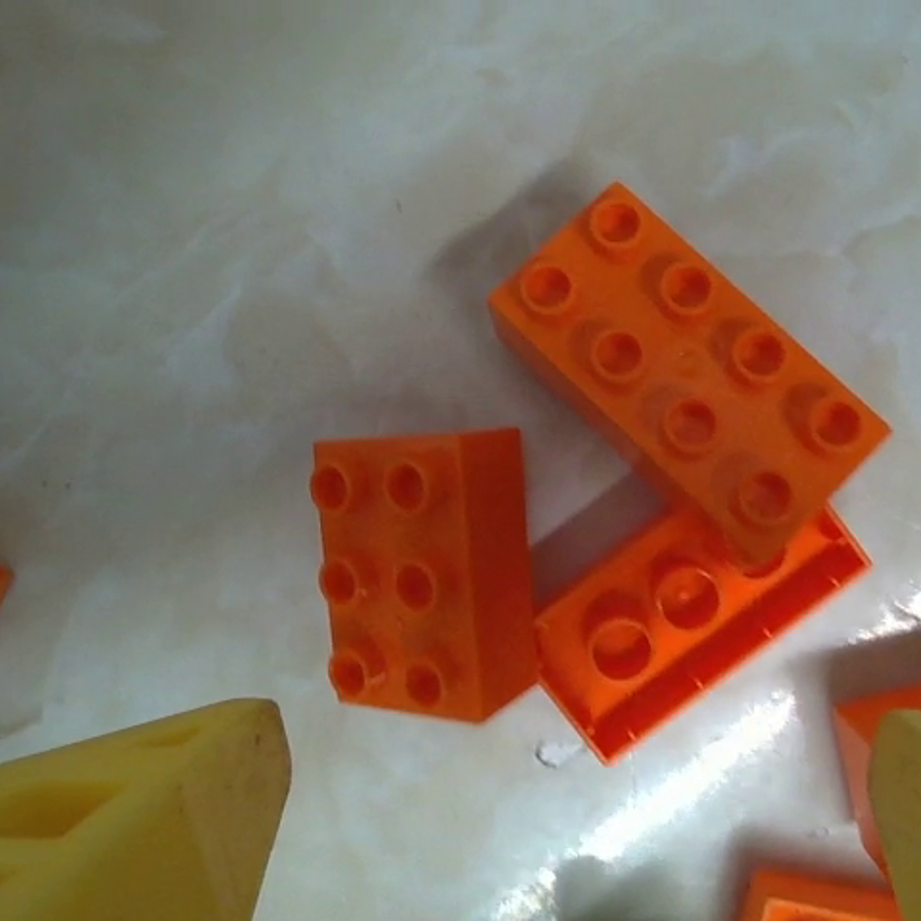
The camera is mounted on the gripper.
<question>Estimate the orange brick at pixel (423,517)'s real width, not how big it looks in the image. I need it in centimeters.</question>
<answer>3.6 cm</answer>
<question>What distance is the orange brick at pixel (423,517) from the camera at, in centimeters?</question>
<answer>12.3 cm</answer>
